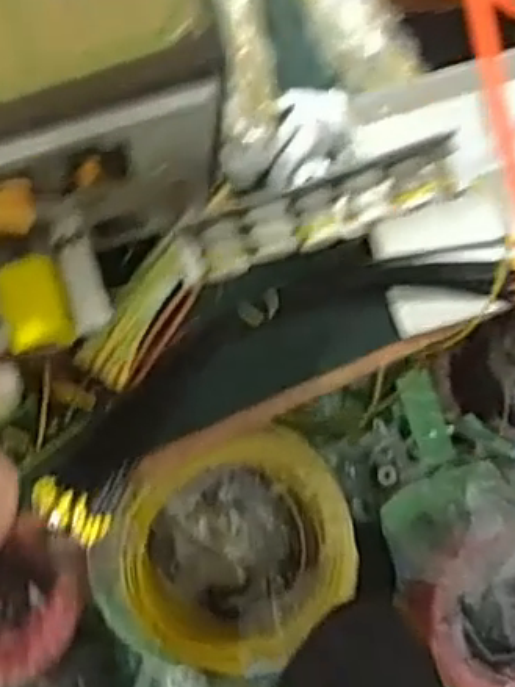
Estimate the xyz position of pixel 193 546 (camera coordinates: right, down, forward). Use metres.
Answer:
(-0.093, 0.293, 1.335)

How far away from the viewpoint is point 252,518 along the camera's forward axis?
4.400 feet

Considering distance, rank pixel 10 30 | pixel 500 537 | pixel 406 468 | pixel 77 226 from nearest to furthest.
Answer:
pixel 10 30 → pixel 77 226 → pixel 500 537 → pixel 406 468

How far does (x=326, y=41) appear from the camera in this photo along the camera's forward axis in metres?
0.73

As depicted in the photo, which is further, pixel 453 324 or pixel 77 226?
pixel 453 324

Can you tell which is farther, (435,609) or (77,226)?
(435,609)

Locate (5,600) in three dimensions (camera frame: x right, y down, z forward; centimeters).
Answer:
(-36.7, 37.5, 132.7)

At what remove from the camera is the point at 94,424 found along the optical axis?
0.71 m

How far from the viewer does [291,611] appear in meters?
1.27

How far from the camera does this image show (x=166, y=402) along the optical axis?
0.73 metres

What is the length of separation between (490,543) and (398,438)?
0.23 metres

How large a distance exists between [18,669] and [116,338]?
2.802ft

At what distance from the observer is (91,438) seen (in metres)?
0.70

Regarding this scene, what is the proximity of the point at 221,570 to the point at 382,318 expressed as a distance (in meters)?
0.70

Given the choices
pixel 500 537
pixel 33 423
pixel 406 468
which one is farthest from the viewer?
pixel 406 468

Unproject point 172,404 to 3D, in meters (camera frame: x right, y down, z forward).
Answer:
(-0.067, 0.048, 0.729)

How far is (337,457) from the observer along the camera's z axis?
1476 millimetres

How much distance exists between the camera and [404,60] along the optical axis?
2.406 ft

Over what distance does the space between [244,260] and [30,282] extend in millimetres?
138

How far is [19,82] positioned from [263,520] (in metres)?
0.98

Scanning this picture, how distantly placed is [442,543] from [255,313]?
74.5cm

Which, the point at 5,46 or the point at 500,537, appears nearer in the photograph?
the point at 5,46

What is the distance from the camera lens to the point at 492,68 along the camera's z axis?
58.2cm
